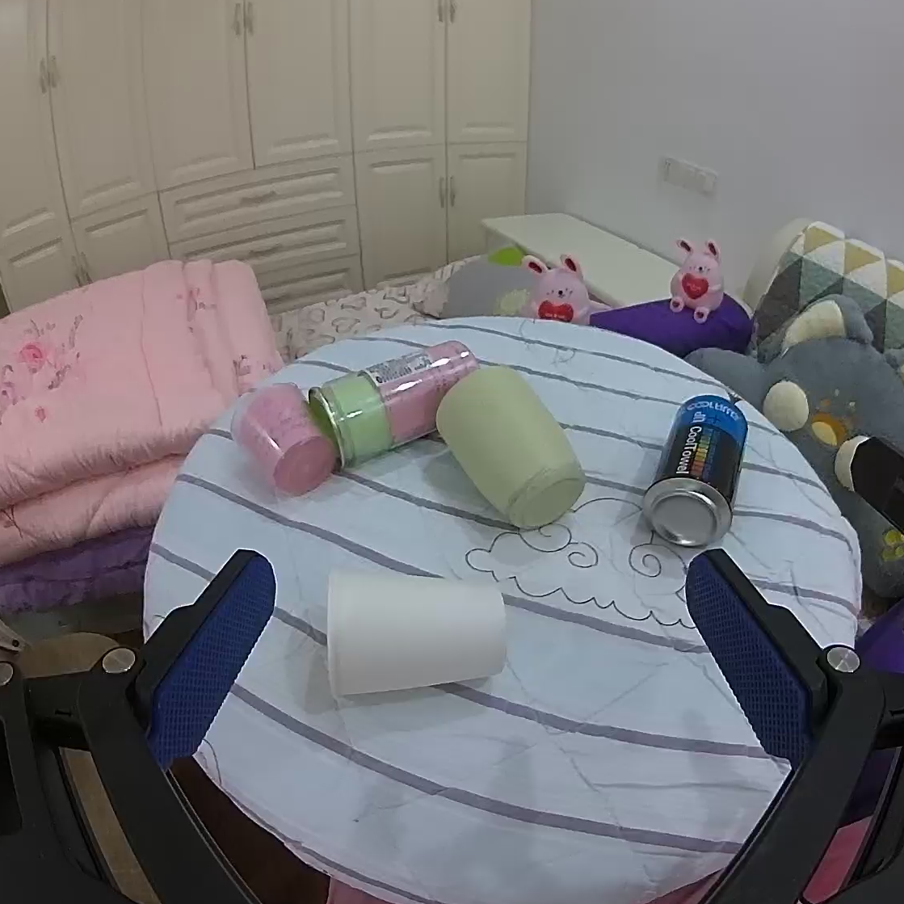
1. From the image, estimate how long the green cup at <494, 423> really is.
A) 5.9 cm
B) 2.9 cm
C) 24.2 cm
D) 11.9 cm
D)
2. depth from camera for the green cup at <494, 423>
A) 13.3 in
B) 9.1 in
A)
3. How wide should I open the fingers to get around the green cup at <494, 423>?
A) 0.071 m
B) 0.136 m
A)
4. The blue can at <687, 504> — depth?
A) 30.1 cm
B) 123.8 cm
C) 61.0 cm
A)
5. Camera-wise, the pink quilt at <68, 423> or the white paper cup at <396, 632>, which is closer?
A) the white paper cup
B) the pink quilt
A)
